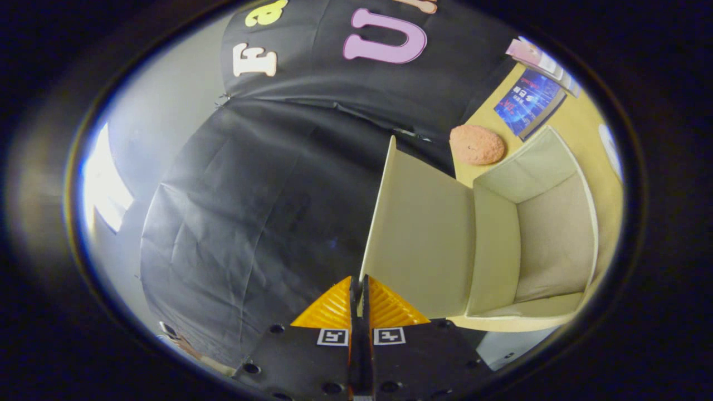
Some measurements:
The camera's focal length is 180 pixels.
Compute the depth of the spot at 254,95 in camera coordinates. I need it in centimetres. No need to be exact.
around 72 cm
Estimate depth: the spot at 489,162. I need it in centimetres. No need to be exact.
around 41 cm
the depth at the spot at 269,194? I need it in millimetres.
around 630 mm
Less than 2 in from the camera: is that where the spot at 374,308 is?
nope
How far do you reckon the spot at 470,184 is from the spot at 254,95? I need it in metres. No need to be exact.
around 1.19 m
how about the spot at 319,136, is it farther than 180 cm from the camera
nope
